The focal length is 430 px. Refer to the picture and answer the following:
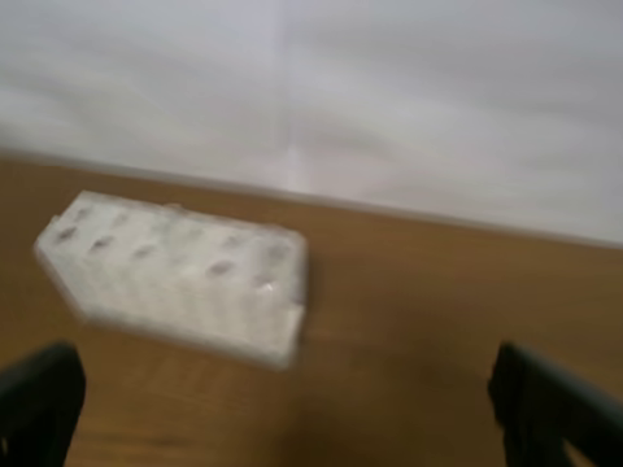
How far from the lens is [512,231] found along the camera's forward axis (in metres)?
0.430

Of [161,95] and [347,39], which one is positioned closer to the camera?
[347,39]

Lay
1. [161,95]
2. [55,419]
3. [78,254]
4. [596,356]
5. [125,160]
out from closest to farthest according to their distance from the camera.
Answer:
[55,419]
[78,254]
[596,356]
[161,95]
[125,160]

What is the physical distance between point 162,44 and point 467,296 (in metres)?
0.347

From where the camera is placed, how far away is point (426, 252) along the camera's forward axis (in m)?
0.409

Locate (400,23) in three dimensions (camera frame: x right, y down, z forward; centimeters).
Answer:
(6.6, -15.7, 32.3)

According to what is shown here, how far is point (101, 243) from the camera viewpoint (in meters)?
0.285

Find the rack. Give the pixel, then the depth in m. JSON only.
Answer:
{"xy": [178, 280], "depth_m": 0.275}

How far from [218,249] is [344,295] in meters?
0.134

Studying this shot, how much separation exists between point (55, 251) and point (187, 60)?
20.3 centimetres

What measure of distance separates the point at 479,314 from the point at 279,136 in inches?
9.45

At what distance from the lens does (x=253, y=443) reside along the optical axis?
0.282 meters

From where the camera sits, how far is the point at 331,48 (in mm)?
346

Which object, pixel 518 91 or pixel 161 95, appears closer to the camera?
pixel 518 91

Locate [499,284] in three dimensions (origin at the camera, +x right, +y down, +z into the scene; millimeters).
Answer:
(165, 45, 384)

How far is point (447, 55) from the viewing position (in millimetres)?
332

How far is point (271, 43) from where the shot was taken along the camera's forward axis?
1.153 ft

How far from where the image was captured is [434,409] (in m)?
0.303
